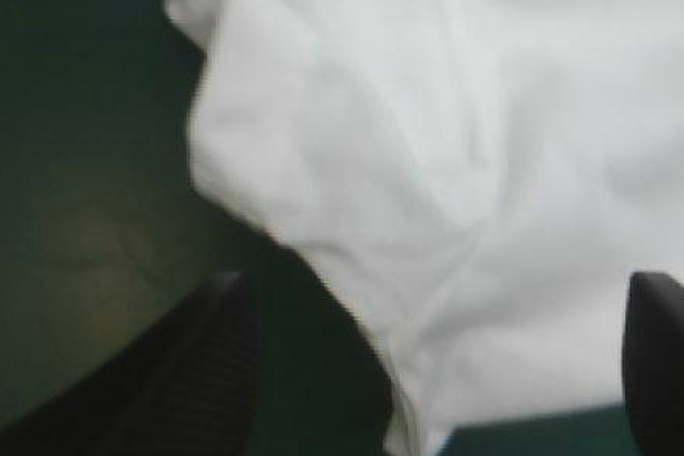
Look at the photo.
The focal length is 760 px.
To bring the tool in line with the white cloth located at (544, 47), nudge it right.
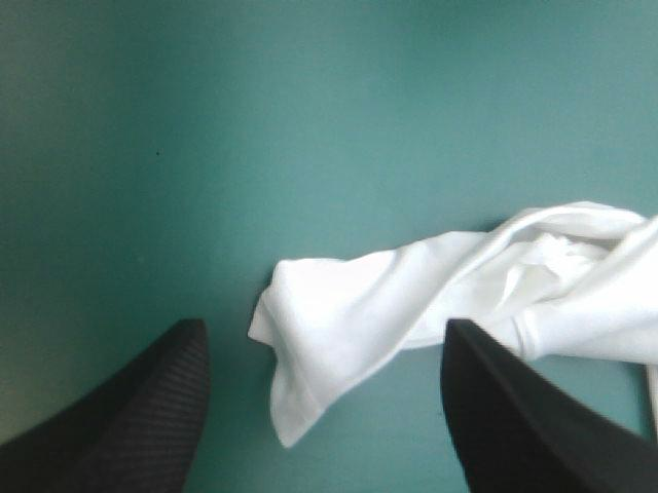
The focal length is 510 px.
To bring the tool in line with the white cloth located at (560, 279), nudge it right.
